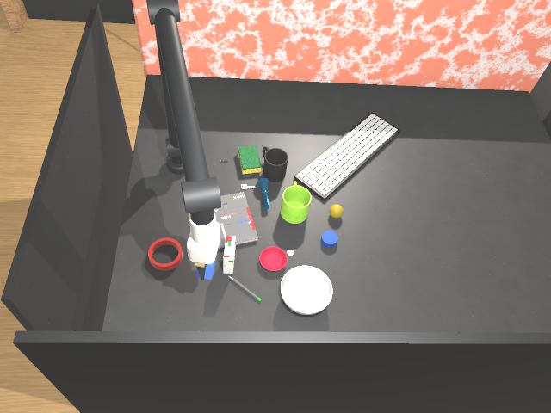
please estimate depth for the keyboard at (346, 156)
[m] Roughly is fine. About 1.7 m from the camera.
Distance, the spot at pixel (375, 40) to the sponge at (249, 159)? [m] Roughly is fine. 0.6 m
Estimate the distance from the camera to the sponge at (249, 159). [m] Roughly is fine. Looks like 1.6 m.
